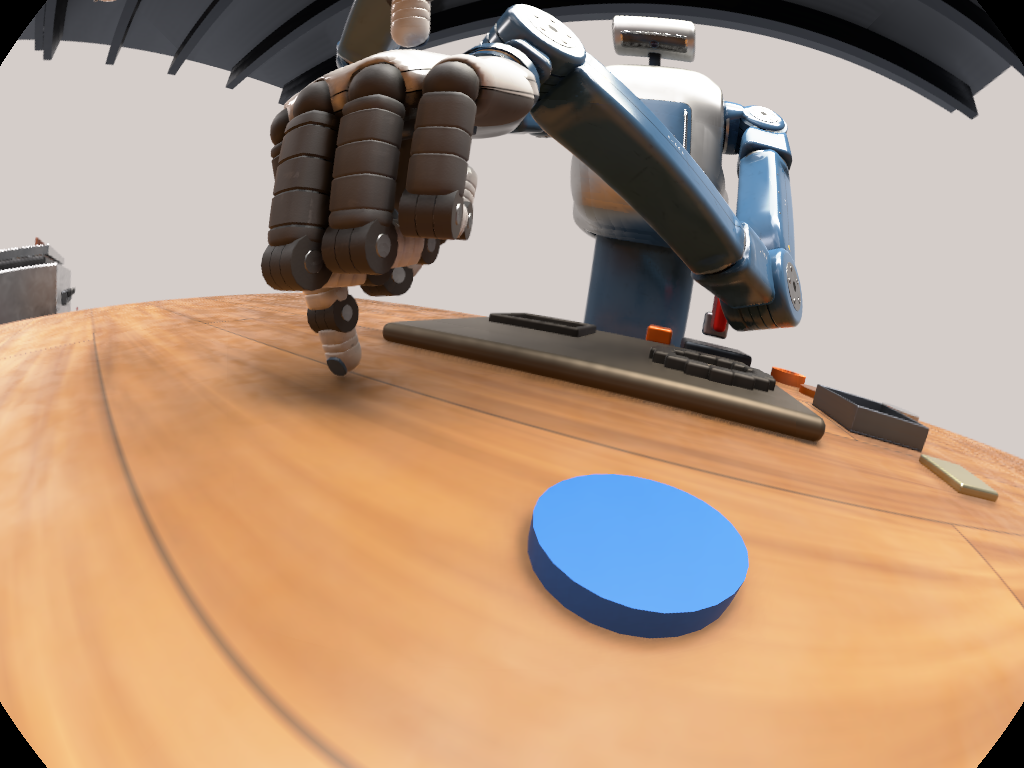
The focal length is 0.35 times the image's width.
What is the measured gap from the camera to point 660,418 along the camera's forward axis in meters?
0.196

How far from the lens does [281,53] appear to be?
6.668ft

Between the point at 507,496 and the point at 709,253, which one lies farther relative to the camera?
the point at 709,253

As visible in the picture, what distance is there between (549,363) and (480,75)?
182 mm

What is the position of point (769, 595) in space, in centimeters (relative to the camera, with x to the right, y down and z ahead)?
(6.4, 5.2, 6.3)

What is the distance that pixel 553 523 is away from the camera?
0.259ft

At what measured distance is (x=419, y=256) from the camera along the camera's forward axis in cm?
14.9

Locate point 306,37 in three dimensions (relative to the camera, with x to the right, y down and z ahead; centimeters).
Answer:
(-192.9, -325.3, 188.4)

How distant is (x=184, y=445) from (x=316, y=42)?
420.3 cm

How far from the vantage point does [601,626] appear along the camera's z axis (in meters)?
0.058

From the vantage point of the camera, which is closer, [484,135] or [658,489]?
[658,489]

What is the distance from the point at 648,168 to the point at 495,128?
0.514 ft

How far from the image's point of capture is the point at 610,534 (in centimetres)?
7.7

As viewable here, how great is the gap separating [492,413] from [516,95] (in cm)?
15.2

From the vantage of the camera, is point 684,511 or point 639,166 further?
point 639,166

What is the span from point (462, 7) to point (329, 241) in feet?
10.981

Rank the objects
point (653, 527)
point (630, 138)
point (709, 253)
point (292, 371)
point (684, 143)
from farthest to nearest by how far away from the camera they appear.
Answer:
point (684, 143), point (709, 253), point (630, 138), point (292, 371), point (653, 527)

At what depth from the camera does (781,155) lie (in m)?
0.463

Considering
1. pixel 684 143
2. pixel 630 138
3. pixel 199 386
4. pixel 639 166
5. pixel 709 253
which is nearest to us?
pixel 199 386

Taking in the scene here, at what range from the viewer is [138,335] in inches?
8.48

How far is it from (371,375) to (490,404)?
0.076m

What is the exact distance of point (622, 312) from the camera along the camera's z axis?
889 millimetres

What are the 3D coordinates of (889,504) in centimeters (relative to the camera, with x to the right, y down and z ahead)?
(18.4, 5.9, 10.1)
